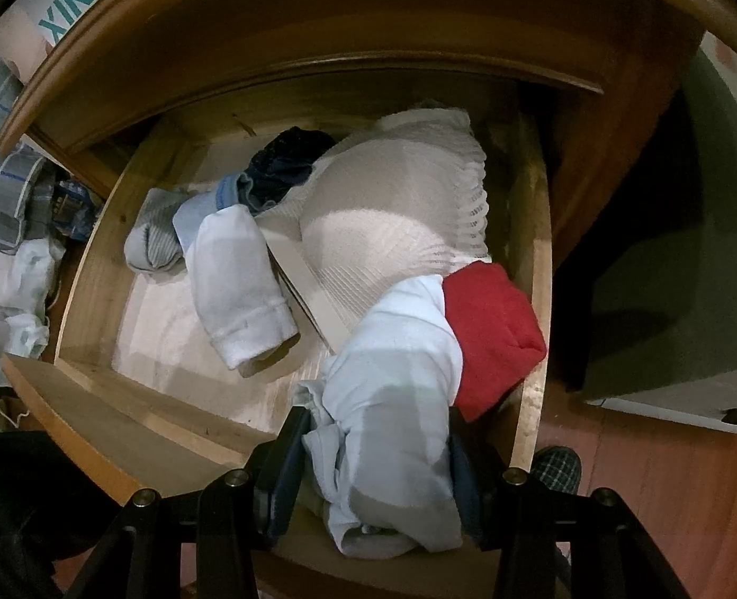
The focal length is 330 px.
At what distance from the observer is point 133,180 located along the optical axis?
0.824 feet

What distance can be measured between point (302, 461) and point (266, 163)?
21.4 cm

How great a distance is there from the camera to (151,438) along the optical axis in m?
0.13

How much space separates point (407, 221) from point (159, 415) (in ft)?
0.57

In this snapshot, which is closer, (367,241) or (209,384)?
(367,241)

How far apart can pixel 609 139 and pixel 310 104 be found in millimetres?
245

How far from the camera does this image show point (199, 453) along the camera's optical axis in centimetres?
13.5

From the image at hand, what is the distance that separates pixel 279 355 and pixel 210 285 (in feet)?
0.24

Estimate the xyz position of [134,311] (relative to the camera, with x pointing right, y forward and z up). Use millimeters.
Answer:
(-230, 262, -6)

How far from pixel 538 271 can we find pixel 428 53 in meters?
0.11

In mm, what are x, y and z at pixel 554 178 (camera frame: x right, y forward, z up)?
(109, 162, 75)

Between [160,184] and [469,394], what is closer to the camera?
[469,394]

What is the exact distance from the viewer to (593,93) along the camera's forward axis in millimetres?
93

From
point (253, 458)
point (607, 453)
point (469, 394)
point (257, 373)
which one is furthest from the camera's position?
point (607, 453)

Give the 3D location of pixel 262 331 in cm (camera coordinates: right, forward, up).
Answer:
(-5.9, 17.4, -1.7)

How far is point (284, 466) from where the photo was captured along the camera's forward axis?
3.15 inches

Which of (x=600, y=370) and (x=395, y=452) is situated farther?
(x=600, y=370)

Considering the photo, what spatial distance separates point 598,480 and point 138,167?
719 mm

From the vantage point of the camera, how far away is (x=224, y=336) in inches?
7.01

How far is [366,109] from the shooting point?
0.843 ft

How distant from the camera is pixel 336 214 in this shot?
0.17 meters

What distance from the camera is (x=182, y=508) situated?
0.208 feet

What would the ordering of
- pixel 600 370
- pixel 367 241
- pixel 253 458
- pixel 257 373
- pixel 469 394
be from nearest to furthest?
pixel 253 458
pixel 469 394
pixel 367 241
pixel 257 373
pixel 600 370
